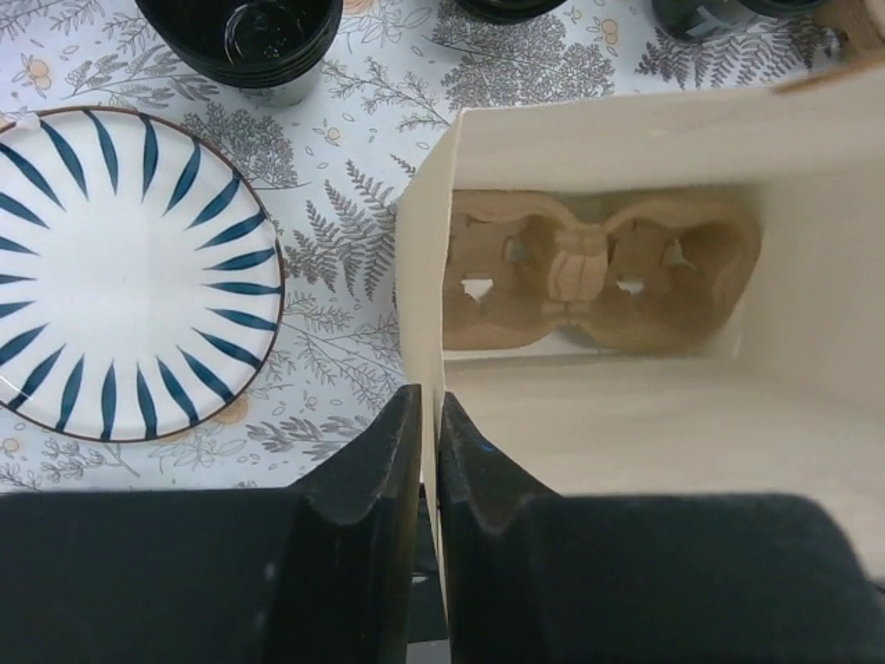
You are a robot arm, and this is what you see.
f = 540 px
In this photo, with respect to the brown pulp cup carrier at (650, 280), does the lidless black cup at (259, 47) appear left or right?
left
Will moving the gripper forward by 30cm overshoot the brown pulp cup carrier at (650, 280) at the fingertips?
yes
